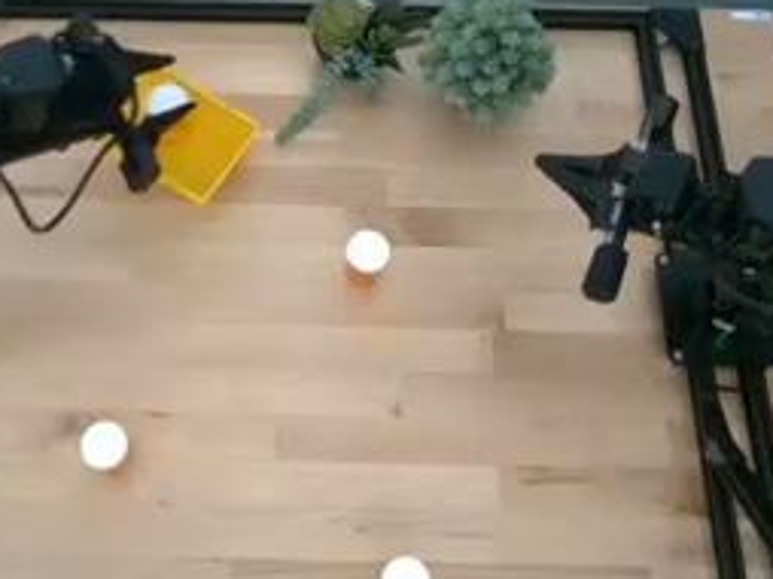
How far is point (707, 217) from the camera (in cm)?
80.9
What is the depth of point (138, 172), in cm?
92.0
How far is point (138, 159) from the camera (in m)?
0.92
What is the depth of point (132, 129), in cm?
93.3
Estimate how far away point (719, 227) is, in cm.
80.6
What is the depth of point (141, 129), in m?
0.94
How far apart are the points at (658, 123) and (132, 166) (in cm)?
47.6
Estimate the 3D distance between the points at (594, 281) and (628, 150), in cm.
12.1
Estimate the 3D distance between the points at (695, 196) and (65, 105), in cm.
56.5
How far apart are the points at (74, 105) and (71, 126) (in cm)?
2.3
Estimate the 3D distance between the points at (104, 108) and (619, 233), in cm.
46.9
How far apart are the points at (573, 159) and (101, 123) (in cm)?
43.3
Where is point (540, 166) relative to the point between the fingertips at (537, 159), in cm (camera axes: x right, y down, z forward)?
0.1, 0.6, -0.8
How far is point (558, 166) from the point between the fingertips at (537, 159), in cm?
1.9
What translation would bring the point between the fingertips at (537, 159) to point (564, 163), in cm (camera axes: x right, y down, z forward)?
2.0, 0.3, -1.4
